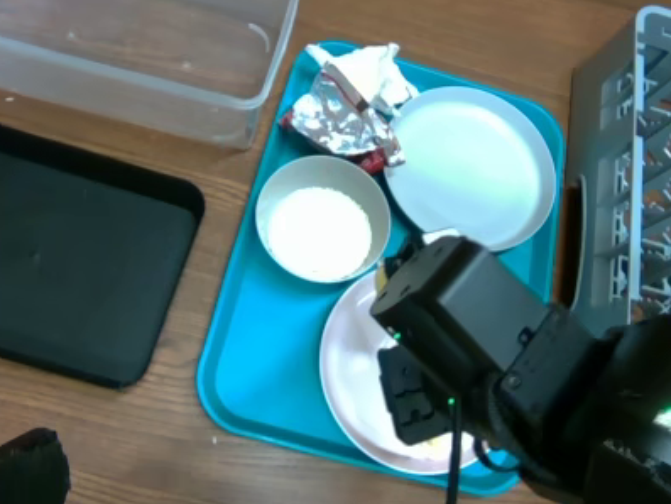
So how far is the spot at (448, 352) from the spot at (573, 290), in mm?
363 mm

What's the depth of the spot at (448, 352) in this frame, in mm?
245 mm

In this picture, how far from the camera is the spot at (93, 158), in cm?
49.4 cm

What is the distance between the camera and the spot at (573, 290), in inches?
21.8 in

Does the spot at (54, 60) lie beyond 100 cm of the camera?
no

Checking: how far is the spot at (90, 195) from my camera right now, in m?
0.503 m

